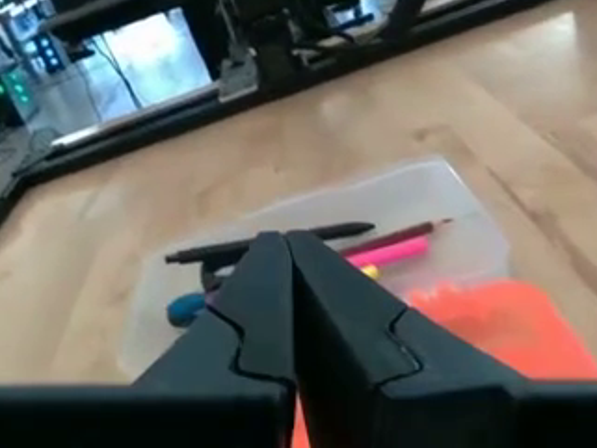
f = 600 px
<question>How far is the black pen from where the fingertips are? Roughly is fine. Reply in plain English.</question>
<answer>Measured at the fingertips, my distance to the black pen is 33 centimetres.</answer>
